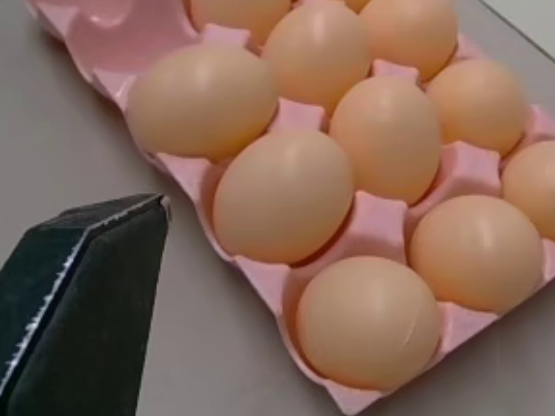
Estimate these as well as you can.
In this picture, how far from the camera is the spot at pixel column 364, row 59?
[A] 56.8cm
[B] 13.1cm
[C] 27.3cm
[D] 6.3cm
C
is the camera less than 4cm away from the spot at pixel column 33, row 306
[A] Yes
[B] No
B
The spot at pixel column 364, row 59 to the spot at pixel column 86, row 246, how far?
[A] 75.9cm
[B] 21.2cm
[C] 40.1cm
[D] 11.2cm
B
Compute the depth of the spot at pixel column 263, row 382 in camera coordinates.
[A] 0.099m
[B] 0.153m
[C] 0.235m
C
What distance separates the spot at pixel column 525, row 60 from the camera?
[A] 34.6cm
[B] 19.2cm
A
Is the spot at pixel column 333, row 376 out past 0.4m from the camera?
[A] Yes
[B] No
B
